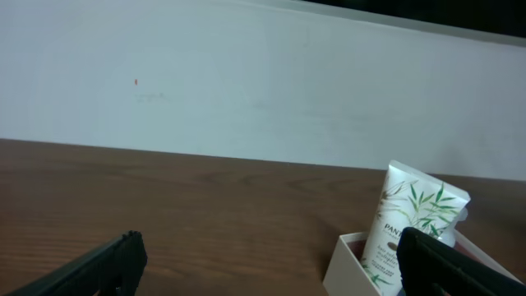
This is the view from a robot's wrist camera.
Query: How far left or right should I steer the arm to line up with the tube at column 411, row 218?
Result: Roughly 15.4 cm to the right.
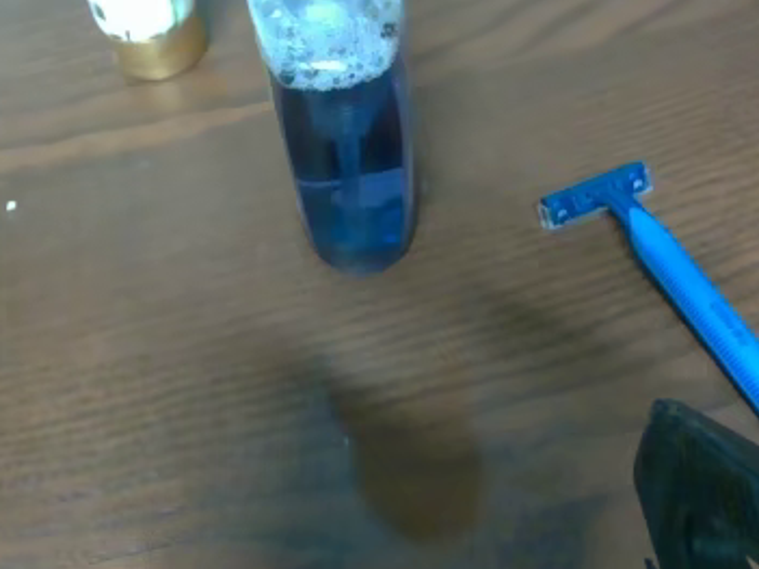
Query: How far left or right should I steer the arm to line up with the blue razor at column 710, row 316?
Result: Roughly 12.7 cm to the right.
